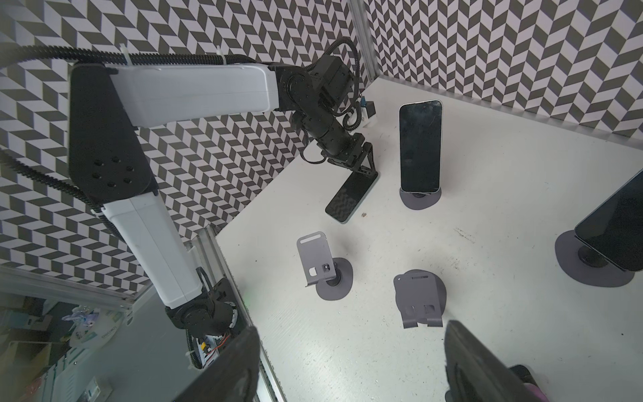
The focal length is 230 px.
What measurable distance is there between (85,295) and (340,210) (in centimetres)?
68.1

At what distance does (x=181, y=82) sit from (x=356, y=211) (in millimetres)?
371

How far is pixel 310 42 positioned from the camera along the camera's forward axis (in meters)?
0.64

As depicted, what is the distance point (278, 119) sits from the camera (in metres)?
0.69

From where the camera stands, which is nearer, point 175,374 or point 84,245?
point 175,374

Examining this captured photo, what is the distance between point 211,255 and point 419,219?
0.57 metres

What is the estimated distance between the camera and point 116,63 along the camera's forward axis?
8.32 inches

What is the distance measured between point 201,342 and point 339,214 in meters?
0.41

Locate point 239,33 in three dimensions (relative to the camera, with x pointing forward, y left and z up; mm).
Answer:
(526, 249, 395)

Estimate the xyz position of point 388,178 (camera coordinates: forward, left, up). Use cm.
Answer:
(53.5, -10.2, 7.6)

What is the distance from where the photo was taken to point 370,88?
2.414 feet

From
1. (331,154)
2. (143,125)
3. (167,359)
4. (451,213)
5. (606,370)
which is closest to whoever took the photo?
(143,125)

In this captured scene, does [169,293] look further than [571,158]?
No

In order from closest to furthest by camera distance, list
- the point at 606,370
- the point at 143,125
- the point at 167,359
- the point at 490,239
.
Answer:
the point at 143,125 < the point at 606,370 < the point at 490,239 < the point at 167,359

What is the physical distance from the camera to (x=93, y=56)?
0.21 metres

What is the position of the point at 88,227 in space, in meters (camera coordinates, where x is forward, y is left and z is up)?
(0.526, 0.607, -0.032)

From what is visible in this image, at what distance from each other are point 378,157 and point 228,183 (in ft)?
1.53

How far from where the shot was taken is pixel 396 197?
0.50m

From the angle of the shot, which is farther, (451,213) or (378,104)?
(378,104)

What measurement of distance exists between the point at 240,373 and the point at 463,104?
662mm

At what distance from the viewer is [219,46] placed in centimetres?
51.2

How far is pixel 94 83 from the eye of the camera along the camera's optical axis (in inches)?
7.59
